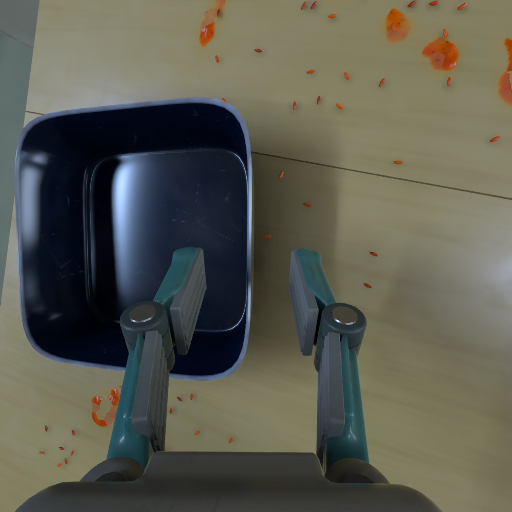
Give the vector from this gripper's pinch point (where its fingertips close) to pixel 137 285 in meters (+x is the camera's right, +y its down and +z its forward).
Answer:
(-0.089, 0.010, 0.099)

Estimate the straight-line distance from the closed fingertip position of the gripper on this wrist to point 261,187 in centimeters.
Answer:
9.7

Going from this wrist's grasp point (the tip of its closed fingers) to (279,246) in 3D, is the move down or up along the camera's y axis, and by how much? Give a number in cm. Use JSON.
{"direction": "up", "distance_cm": 2.0}

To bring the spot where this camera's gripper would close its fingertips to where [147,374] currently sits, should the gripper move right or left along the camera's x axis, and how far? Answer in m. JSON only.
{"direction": "left", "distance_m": 0.025}

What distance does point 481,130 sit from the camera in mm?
176

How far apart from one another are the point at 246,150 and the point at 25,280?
0.572ft

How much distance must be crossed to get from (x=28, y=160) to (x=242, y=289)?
17.0 cm

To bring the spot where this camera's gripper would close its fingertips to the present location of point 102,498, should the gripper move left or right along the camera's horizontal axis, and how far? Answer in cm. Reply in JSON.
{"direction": "left", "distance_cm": 2.0}

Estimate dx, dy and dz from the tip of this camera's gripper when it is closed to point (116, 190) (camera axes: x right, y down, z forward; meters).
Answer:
(-0.105, -0.065, 0.098)

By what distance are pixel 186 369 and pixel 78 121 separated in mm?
173

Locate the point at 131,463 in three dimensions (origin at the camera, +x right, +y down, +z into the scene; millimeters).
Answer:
(-26, 43, 61)

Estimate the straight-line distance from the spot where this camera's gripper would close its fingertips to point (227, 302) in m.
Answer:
0.086

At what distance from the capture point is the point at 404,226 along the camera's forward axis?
0.622 feet

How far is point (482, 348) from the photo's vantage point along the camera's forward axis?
18.4cm

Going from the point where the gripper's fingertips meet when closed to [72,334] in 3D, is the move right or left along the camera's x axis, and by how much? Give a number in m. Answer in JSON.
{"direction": "left", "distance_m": 0.133}

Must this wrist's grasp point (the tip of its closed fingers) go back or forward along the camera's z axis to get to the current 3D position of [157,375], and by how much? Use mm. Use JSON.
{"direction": "back", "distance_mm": 51}

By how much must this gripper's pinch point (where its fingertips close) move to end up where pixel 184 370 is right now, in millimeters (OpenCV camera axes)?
(-40, 57, 47)

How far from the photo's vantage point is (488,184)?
6.98 inches

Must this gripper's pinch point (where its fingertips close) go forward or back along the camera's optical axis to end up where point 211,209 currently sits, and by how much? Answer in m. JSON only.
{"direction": "forward", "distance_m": 0.081}

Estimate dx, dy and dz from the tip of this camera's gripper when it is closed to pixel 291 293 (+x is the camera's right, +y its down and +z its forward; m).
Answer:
(0.021, 0.004, 0.006)
